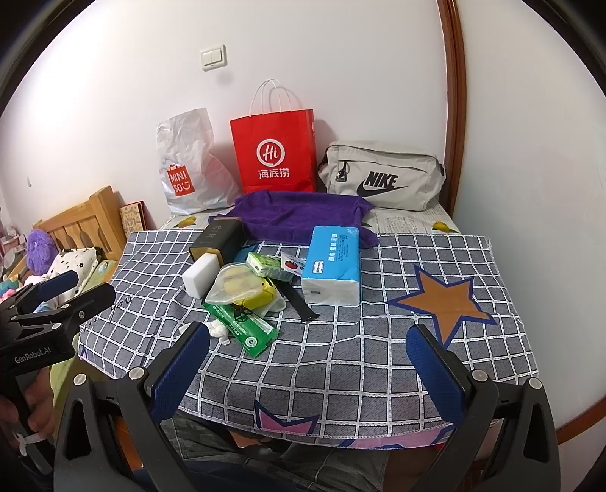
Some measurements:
**Question:** Measured from the camera, is the blue tissue pack located at (331, 272) farther or closer than the red paper bag located at (274, 145)?
**Answer:** Closer.

**Question:** does moving the beige Nike bag located at (390, 175) to the blue tissue pack located at (331, 272) mean bringing it closer to the camera or farther from the camera?
**Answer:** Closer.

**Question:** Toward the red paper bag located at (274, 145): must the beige Nike bag located at (390, 175) shift left or right in the frame?
**Answer:** Left.

**Question:** Moving the beige Nike bag located at (390, 175) horizontally to reach the white plastic bag located at (196, 181): right or left?
**Answer:** Left.

**Question:** Compared to the purple towel located at (287, 217), does the white plastic bag located at (196, 181) lie to the left or the right in this wrist-camera image?
**Answer:** Left.

**Question:** Does the blue tissue pack located at (331, 272) need to move down or up in the image so that it reaches the white plastic bag located at (196, 181)?
**Answer:** Up.

**Question:** Relative to the blue tissue pack located at (331, 272), is the purple towel located at (287, 217) closer to or farther from the camera?
**Answer:** Farther.

